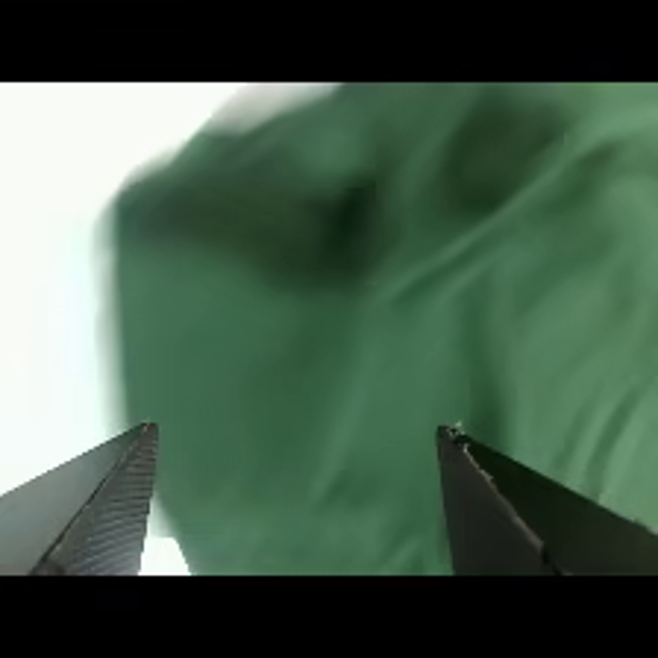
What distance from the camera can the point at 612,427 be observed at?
1.361 feet

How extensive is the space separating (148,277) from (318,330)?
2.99 inches

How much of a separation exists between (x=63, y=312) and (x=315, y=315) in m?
0.10

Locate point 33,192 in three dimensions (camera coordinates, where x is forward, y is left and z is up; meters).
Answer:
(0.213, 0.083, 0.045)

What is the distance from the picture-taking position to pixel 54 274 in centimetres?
22.4

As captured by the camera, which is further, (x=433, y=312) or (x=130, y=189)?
(x=433, y=312)

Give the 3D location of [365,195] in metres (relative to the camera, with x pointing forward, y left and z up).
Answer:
(0.278, -0.023, 0.057)

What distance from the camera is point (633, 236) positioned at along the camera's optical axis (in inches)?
14.69

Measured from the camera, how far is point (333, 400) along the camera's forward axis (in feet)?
0.99

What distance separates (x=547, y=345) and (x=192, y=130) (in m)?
0.22

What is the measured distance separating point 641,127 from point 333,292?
188 millimetres

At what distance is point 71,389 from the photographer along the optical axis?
23.8 cm

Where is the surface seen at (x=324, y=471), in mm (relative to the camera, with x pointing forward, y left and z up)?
(309, -8, -57)

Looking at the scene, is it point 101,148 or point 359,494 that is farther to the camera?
point 359,494

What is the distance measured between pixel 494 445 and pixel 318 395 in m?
0.12

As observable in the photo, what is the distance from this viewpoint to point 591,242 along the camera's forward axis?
1.170 ft

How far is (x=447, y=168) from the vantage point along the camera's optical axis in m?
0.29

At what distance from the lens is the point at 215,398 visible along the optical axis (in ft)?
0.89

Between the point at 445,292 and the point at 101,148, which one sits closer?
the point at 101,148

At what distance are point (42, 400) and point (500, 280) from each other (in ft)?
0.69

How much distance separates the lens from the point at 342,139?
26.4 cm
